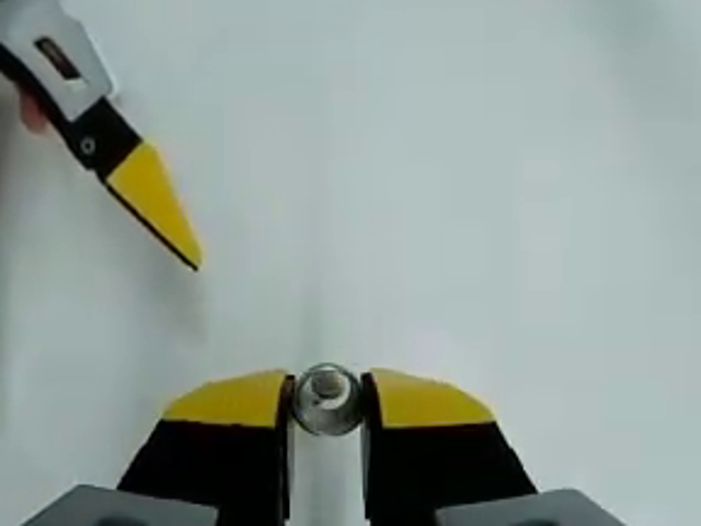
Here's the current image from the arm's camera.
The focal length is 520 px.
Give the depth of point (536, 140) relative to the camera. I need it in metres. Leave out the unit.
0.292
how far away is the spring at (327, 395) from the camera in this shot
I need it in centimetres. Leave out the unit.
12.7
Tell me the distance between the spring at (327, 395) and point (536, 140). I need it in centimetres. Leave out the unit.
22.9
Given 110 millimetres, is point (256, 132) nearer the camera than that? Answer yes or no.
No
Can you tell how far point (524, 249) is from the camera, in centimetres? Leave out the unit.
27.0
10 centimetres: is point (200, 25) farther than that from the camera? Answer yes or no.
Yes
